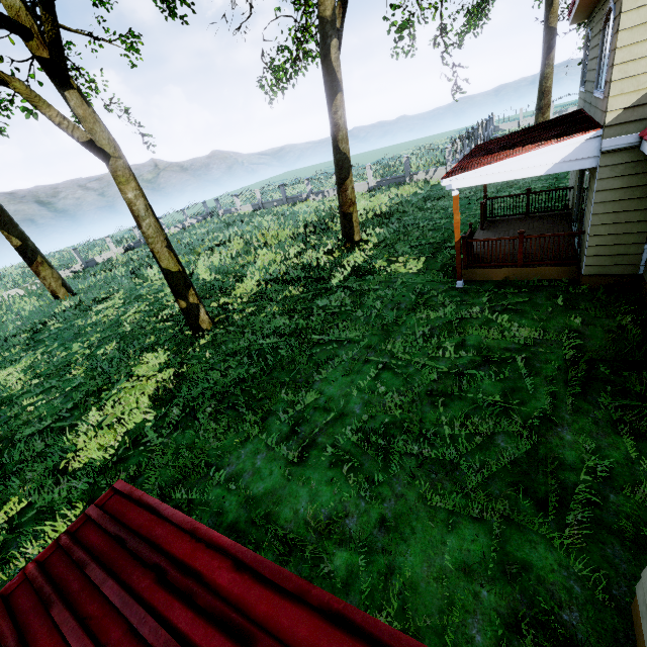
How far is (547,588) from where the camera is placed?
11.6 ft

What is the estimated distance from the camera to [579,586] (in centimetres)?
349

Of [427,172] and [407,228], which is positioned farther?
[427,172]

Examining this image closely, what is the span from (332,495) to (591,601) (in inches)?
125

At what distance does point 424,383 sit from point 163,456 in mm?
5551

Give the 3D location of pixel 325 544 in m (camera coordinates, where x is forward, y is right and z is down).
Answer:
(4.50, 0.02, 3.07)

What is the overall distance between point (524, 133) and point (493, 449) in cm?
1026

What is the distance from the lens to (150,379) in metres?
9.67

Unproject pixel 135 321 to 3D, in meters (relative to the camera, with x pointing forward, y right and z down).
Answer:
(14.27, -8.27, -0.07)

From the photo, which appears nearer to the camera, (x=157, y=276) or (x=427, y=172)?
(x=157, y=276)

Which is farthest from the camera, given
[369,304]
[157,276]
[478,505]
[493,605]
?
[157,276]

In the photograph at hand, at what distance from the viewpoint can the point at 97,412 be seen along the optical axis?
8648 mm

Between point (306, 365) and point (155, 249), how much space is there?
649 cm

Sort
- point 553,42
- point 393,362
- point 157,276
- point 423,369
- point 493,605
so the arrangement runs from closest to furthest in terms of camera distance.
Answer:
point 493,605
point 423,369
point 393,362
point 157,276
point 553,42

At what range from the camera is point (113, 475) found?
661 centimetres

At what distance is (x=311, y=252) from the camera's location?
1664 cm

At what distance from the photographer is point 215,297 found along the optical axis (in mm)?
14406

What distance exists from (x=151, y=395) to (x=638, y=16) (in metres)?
12.9

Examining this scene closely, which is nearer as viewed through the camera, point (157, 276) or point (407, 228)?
point (407, 228)

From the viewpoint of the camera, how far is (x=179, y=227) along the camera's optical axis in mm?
36719

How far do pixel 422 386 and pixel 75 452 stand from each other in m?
8.02

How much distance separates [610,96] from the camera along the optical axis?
6262 mm

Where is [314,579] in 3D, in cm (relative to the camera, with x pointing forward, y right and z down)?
(416, -11, 330)
